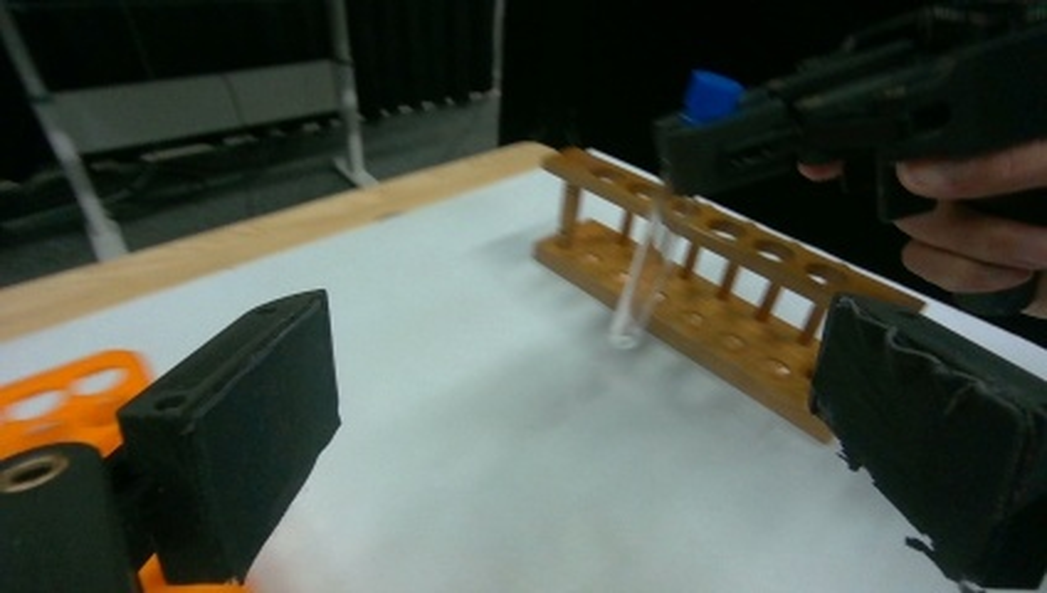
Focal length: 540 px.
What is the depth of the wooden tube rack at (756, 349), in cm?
34.0
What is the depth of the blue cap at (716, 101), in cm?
18.4
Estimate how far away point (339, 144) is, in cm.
210.4
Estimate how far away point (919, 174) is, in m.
0.162
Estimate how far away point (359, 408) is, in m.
0.297
